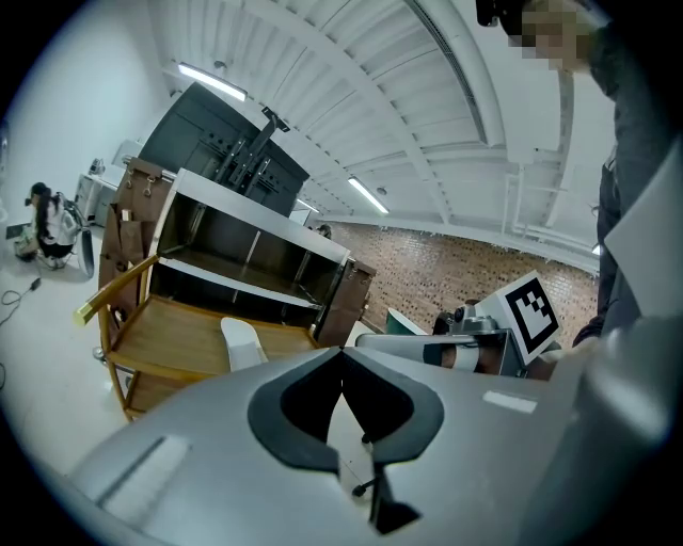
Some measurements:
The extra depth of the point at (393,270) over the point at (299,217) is 0.75m.
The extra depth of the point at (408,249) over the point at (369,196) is 0.51m.
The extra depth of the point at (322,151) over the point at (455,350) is 2.81m.
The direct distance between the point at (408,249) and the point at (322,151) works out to 2.91m.
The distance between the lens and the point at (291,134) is 2.58m.
